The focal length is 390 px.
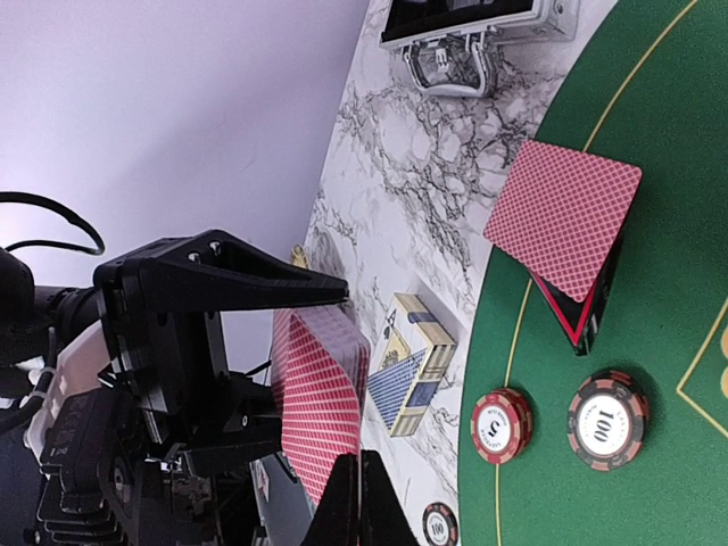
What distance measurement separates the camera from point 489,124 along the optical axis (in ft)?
0.77

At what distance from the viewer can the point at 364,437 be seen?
0.36 meters

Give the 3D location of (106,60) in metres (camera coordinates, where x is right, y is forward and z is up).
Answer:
(-0.340, 0.409, 0.286)

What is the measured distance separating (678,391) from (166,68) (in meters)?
0.60

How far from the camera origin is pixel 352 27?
0.50 m

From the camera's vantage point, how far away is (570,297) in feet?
0.52

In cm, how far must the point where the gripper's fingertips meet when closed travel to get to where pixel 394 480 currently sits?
24.4

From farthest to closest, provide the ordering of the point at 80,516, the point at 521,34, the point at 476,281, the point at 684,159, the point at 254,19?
the point at 254,19 → the point at 476,281 → the point at 521,34 → the point at 684,159 → the point at 80,516

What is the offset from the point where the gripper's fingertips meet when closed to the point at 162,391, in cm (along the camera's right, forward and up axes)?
(-8.2, 5.2, 0.1)

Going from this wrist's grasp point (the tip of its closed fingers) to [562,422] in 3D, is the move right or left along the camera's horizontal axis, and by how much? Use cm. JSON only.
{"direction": "right", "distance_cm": 10.0}

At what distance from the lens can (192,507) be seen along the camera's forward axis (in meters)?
2.87

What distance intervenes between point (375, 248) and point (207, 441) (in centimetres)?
25.3

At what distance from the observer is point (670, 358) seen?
4.61 inches

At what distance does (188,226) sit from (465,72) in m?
0.48

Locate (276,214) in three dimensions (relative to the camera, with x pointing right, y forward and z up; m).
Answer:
(-0.125, 0.617, 0.089)

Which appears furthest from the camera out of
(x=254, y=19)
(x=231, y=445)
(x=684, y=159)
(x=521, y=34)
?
(x=254, y=19)

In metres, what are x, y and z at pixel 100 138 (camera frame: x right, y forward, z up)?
(-0.366, 0.461, 0.190)

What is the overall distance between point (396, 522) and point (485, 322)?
17.8 centimetres

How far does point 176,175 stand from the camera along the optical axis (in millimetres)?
532

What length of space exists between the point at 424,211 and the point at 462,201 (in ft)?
0.15

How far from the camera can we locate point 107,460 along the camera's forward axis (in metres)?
0.09

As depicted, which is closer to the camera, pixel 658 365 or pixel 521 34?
pixel 658 365

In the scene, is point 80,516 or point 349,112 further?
point 349,112

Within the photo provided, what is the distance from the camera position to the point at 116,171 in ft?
1.62

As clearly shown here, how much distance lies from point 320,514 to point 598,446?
0.430 feet

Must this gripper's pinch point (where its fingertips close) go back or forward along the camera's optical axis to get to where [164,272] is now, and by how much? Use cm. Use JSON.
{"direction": "forward", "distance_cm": 4.0}

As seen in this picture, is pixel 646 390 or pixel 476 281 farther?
pixel 476 281
